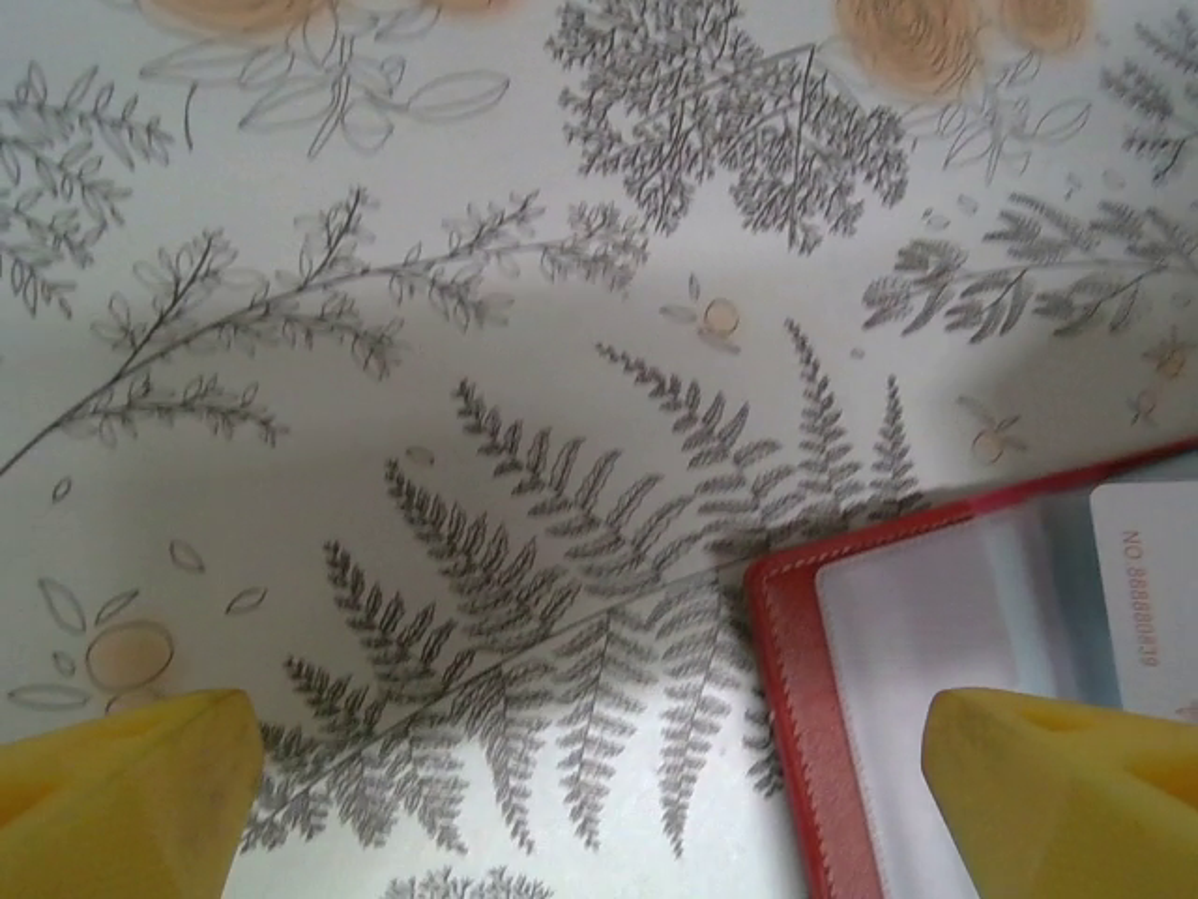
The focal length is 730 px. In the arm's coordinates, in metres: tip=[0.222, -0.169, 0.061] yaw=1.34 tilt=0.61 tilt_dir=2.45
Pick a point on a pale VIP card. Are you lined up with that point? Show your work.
Pale VIP card: at (1146, 523)
Spot straight below the gripper: (541, 651)
Offset right in the image: about 0.109 m
Offset up in the image: about 0.024 m
Image right, in the arm's axes = (cos(yaw), sin(yaw)) = (cos(1.34), sin(1.34)) = (0.229, 0.973)
Image up, in the arm's axes = (-sin(yaw), cos(yaw)) = (-0.973, 0.229)
Move = offset right * image right + offset up * image up = 0.109 * (0.229, 0.973) + 0.024 * (-0.973, 0.229) = (0.002, 0.112) m
Target = tip + move = (0.222, -0.169) + (0.002, 0.112) = (0.224, -0.057) m
Distance to move = sqrt(0.002^2 + 0.112^2) = 0.112 m
Lined up (within 0.02 m)? 0.112 >= 0.02, so no
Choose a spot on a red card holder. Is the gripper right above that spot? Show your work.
Red card holder: at (813, 738)
Spot straight below the gripper: (541, 651)
Offset right in the image: about 0.056 m
Offset up in the image: about -0.020 m
Image right, in the arm's axes = (cos(yaw), sin(yaw)) = (cos(1.34), sin(1.34)) = (0.229, 0.973)
Image up, in the arm's axes = (-sin(yaw), cos(yaw)) = (-0.973, 0.229)
Move = offset right * image right + offset up * image up = 0.056 * (0.229, 0.973) + (-0.020) * (-0.973, 0.229) = (0.032, 0.050) m
Target = tip + move = (0.222, -0.169) + (0.032, 0.050) = (0.254, -0.119) m
Distance to move = sqrt(0.032^2 + 0.050^2) = 0.059 m
Lined up (within 0.02 m)? 0.059 >= 0.02, so no
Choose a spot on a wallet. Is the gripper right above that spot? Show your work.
Wallet: at (976, 590)
Spot straight below the gripper: (541, 651)
Offset right in the image: about 0.095 m
Offset up in the image: about 0.009 m
Image right, in the arm's axes = (cos(yaw), sin(yaw)) = (cos(1.34), sin(1.34)) = (0.229, 0.973)
Image up, in the arm's axes = (-sin(yaw), cos(yaw)) = (-0.973, 0.229)
Move = offset right * image right + offset up * image up = 0.095 * (0.229, 0.973) + 0.009 * (-0.973, 0.229) = (0.013, 0.094) m
Target = tip + move = (0.222, -0.169) + (0.013, 0.094) = (0.235, -0.075) m
Distance to move = sqrt(0.013^2 + 0.094^2) = 0.095 m
Lined up (within 0.02 m)? 0.095 >= 0.02, so no
